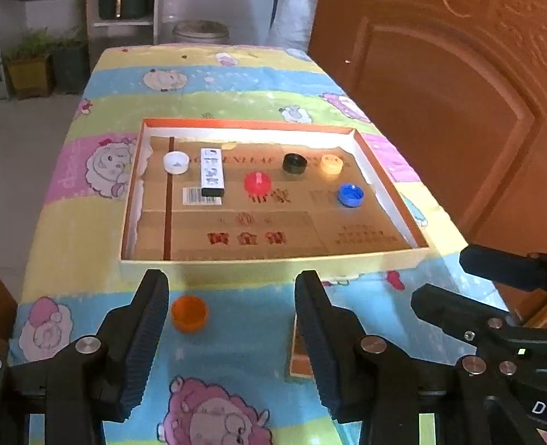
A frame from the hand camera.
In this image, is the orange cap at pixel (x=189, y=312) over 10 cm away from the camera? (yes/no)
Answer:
Yes
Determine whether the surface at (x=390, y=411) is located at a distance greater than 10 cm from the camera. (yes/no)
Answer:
No
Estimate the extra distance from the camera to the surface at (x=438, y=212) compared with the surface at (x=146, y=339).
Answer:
35 cm
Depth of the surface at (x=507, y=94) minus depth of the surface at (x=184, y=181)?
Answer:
11 cm
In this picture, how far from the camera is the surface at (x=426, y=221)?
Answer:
42 cm
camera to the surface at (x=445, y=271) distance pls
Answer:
37 cm
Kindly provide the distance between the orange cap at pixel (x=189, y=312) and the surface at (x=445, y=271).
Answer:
28 cm
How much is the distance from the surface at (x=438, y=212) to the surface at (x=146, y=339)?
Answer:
44 cm
